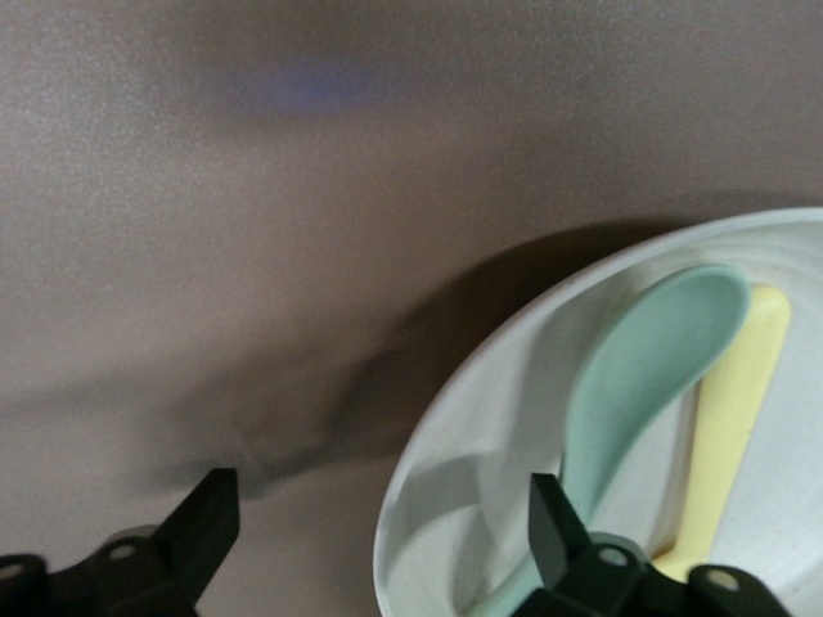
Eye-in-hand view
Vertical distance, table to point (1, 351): 0.0 centimeters
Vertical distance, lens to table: 11.9 centimeters
